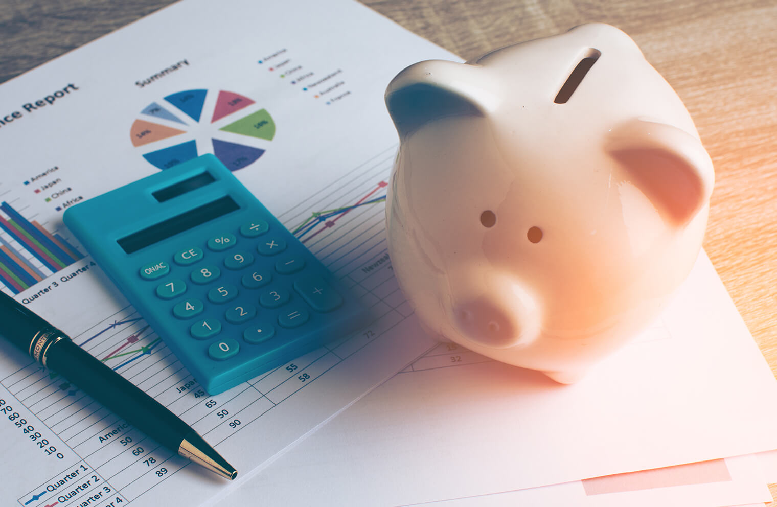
Question: Could you estimate how far the pen barrel at (116, 393) is from the camera? (Unit: inches) Format: JSON
Answer: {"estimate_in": 12.4}

Question: Find the difference in distance from the camera, the teal calculator at (214, 271) versus the ceramic piggy bank at (545, 198). (Unit: inches) Format: JSON
Answer: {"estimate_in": 3.1}

Question: From where the camera stands, is the point at (1, 148) or the point at (474, 305) closer? Format: JSON
Answer: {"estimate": "point at (474, 305)"}

